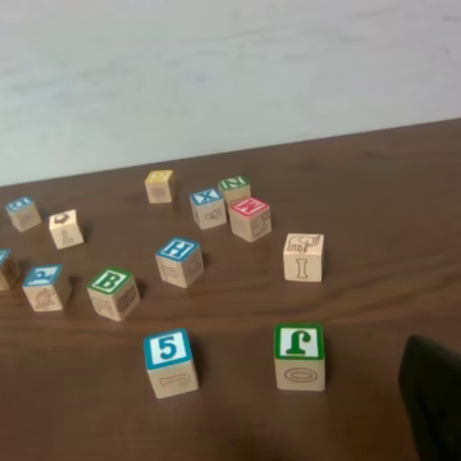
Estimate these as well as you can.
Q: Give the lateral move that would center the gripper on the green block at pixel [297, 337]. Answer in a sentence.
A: The TCP must translate sideways to align with the green block at pixel [297, 337], by 7.3 cm to the right.
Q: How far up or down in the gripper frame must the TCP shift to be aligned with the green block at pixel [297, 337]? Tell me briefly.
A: It's 10.2 cm down.
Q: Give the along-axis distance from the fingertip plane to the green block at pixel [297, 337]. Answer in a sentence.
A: Projected onto the approach axis, the distance from the fingertips to the green block at pixel [297, 337] comes to 14.1 cm.
